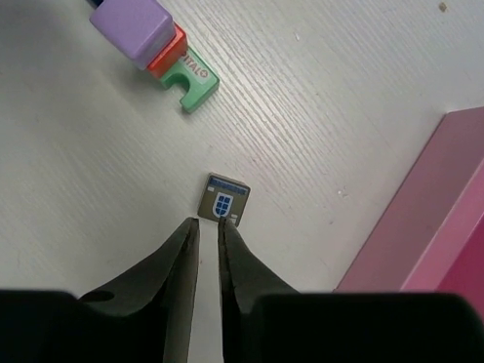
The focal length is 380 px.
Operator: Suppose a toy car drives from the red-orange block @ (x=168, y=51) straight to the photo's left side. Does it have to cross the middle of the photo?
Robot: No.
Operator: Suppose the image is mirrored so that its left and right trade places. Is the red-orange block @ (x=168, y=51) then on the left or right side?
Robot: Right.
